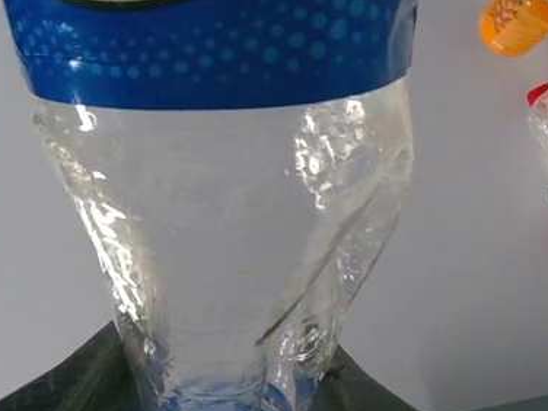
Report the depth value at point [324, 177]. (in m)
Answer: roughly 0.075 m
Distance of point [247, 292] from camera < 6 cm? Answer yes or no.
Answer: no
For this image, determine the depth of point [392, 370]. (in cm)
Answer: roughly 71.4 cm
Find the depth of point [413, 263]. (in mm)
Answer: roughly 708 mm
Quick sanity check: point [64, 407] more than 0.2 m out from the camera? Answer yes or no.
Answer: no
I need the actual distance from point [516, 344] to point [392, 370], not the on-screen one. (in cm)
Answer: roughly 14.0 cm
